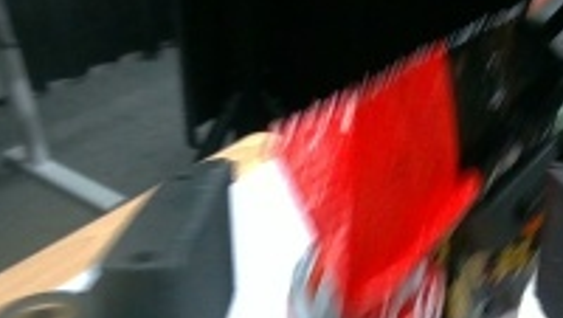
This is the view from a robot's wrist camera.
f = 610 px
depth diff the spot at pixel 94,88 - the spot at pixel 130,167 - 0.54 m
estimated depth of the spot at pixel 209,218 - 0.10 m
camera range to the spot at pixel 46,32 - 2.39 m
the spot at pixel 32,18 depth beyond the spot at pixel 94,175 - 0.43 m
